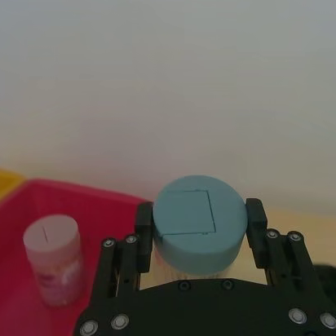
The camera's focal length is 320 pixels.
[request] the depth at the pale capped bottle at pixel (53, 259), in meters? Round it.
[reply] 0.29 m from the camera.
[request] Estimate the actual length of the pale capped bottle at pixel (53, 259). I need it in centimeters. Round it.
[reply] Roughly 9 cm.
